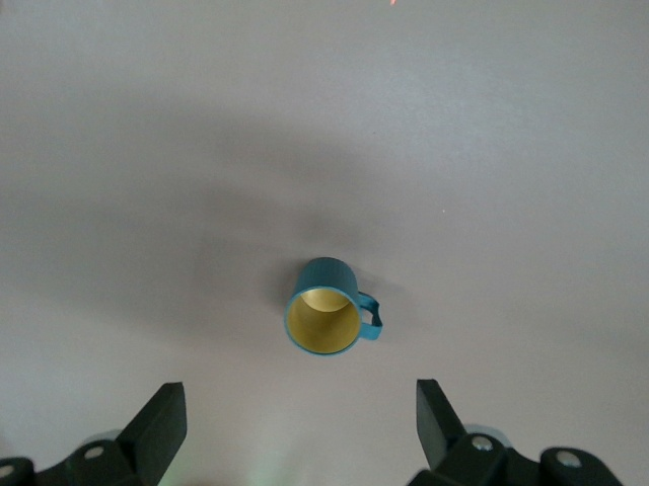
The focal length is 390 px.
The distance between the lens and the point at (42, 348) is 560 mm.
From the lens, the point at (355, 88) is about 423 mm away.
The distance between the lens and the point at (477, 430) is 549 mm.
The camera sees the point at (611, 253) at a depth of 458 mm.
The point at (484, 399) has a depth from the camera of 532 mm.
The 3D distance between the point at (270, 274) and the point at (355, 88) comes to 243 mm.
The actual distance between the point at (42, 348) and the point at (477, 430) is close to 633 mm.
